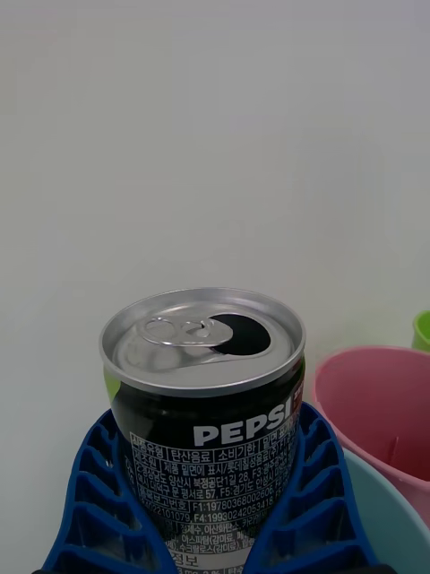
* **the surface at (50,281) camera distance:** 23 centimetres
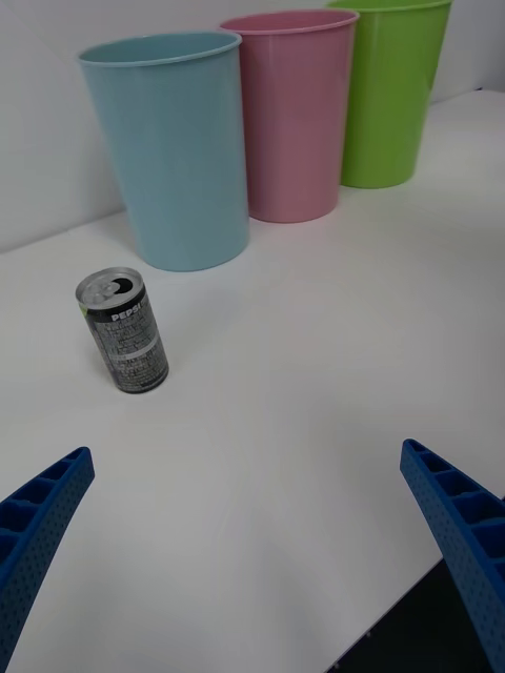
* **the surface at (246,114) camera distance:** 49 centimetres
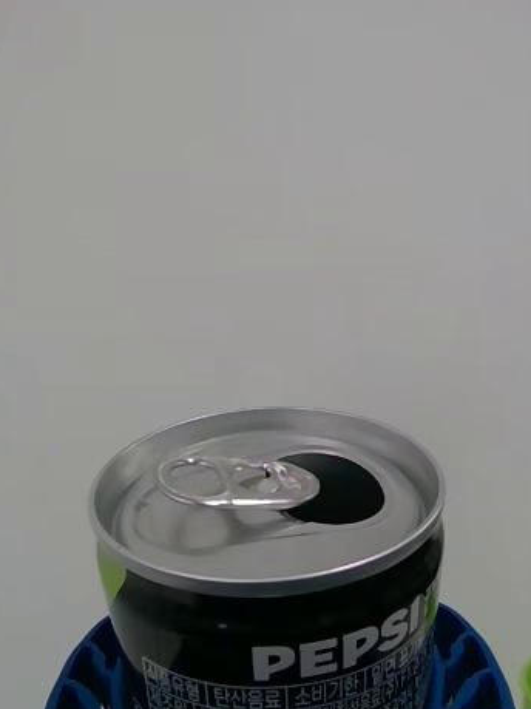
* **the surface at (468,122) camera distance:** 50 centimetres
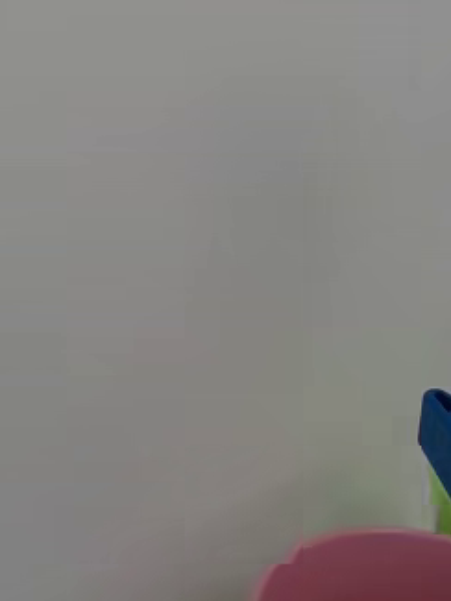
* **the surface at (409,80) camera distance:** 47 centimetres
